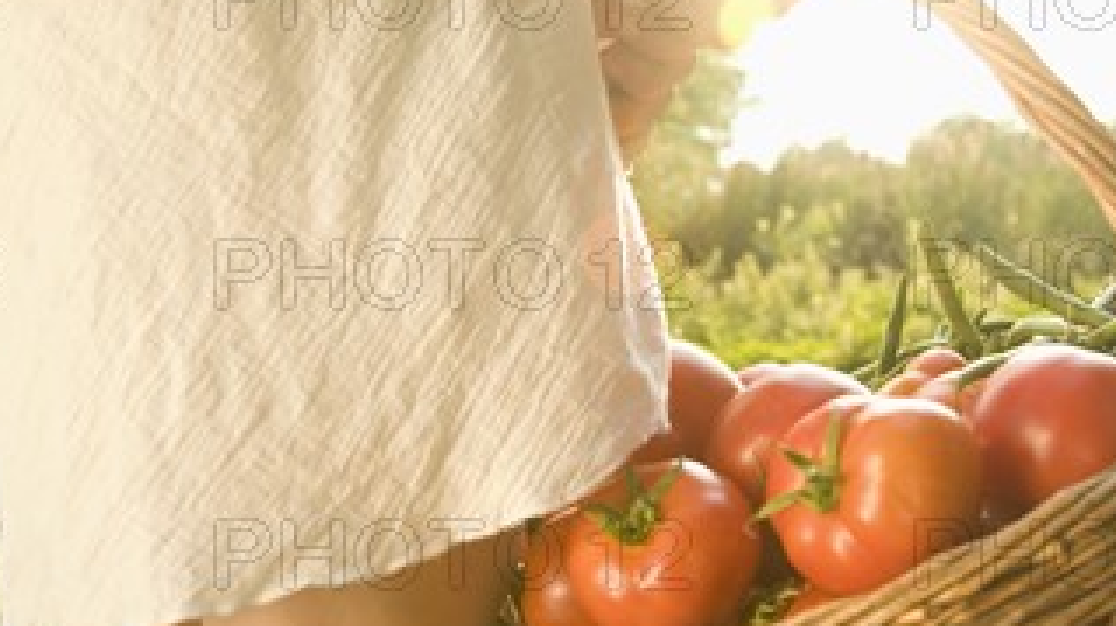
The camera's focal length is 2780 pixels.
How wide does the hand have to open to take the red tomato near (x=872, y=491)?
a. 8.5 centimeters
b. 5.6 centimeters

a. 8.5 centimeters

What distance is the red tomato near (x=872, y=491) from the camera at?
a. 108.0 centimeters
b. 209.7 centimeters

a. 108.0 centimeters

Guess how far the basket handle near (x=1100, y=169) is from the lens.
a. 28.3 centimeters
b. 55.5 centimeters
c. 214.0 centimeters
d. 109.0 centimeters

d. 109.0 centimeters

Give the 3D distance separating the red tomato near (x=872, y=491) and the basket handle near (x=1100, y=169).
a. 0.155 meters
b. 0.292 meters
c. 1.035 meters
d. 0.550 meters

a. 0.155 meters

